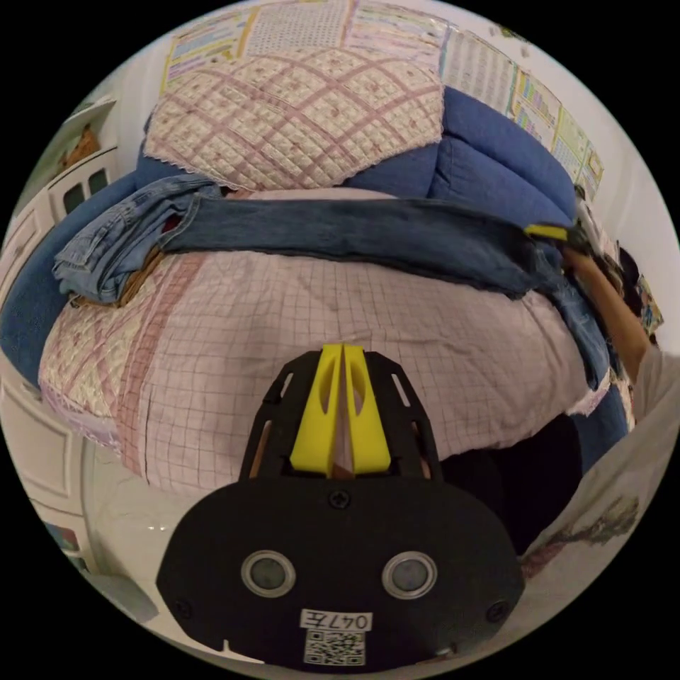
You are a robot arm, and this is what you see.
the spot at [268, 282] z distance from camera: 292 millimetres
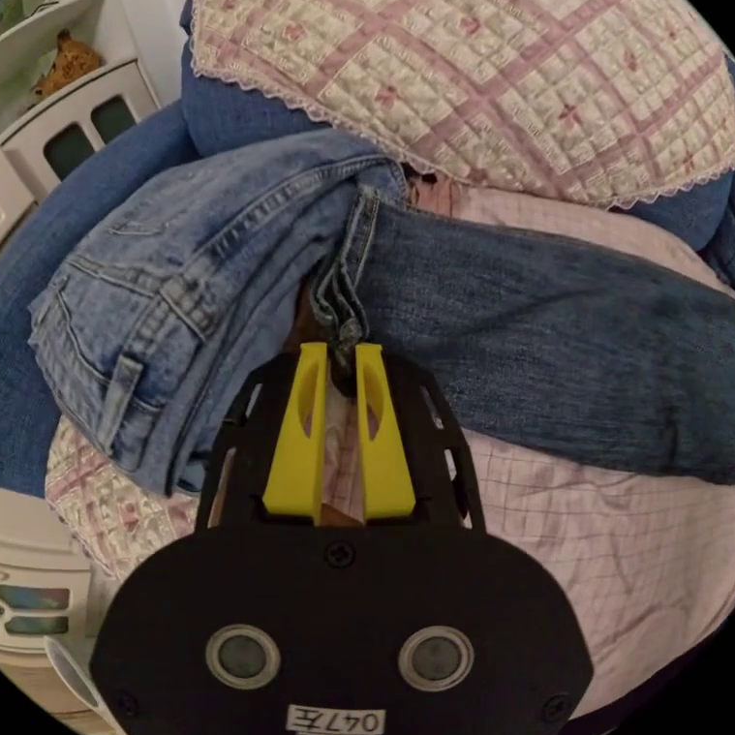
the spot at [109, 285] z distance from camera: 141 millimetres
